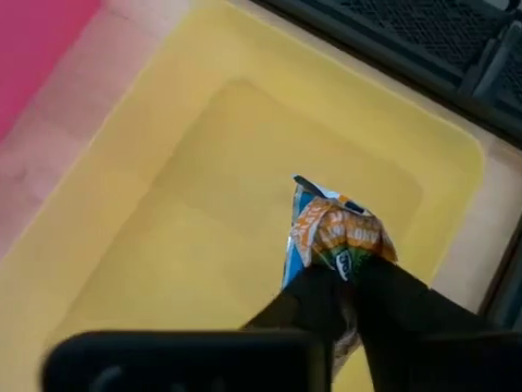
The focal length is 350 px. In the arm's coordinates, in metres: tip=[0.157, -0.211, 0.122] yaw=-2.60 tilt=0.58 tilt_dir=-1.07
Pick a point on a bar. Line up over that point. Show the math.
Bar: pixel (336, 261)
Going straight down, the gripper lands at: (320, 268)
Gap right in the picture: about -0.005 m, ignoring height (the point only appears right of the landing spot because of the viewpoint)
Gap up in the picture: about -0.002 m
Picture right, in the arm's axes = (cos(yaw), sin(yaw)) = (cos(-2.60), sin(-2.60)) = (-0.857, -0.516)
Picture up, in the arm's axes = (-sin(yaw), cos(yaw)) = (0.516, -0.857)
Move = gap right * picture right + gap up * picture up = -0.005 * (-0.857, -0.516) + (-0.002) * (0.516, -0.857) = (0.003, 0.004) m
Goal = tip + move = (0.157, -0.211) + (0.003, 0.004) = (0.160, -0.207) m
Length of the move = sqrt(0.003^2 + 0.004^2) = 0.005 m
Lined up before moving (within 0.02 m)? 0.005 < 0.02, so yes
